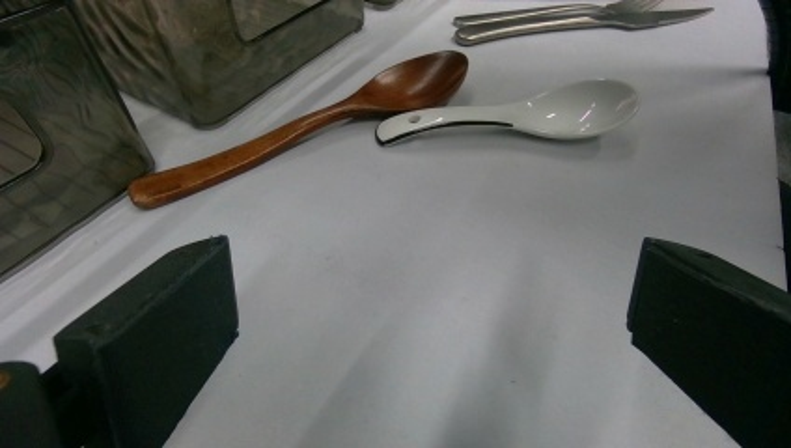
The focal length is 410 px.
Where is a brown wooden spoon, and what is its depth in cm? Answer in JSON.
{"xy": [418, 83], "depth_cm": 21.9}
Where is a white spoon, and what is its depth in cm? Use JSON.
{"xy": [577, 111], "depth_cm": 21.1}
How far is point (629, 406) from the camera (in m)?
0.129
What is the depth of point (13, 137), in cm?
13.5
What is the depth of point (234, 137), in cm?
20.6
